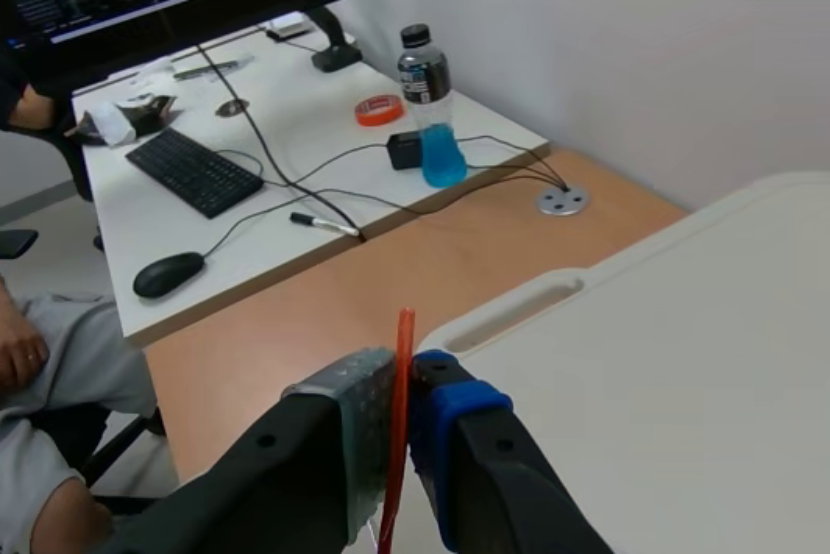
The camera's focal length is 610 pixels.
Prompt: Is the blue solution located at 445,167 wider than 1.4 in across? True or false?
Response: true

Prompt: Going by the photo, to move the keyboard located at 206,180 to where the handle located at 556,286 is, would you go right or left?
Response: right

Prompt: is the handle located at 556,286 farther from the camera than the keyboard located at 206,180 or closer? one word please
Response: closer

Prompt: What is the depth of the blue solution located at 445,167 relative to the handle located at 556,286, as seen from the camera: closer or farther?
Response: farther

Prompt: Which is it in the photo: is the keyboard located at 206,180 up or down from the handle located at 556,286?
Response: up

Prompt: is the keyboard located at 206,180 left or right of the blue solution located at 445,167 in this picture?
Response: left

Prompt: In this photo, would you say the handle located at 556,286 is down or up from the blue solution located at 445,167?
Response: down

